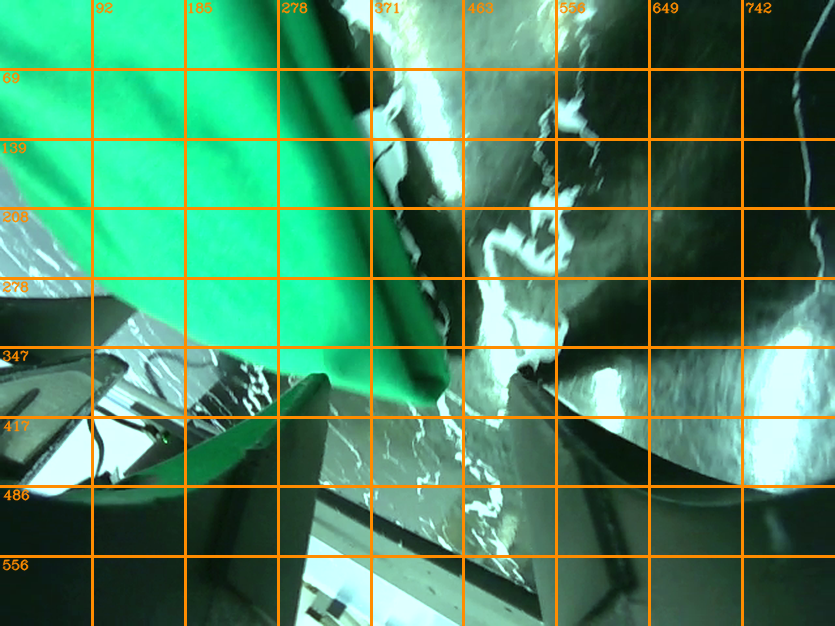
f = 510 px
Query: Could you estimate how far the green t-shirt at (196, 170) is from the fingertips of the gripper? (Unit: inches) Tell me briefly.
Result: About 3.3 in straight-line.
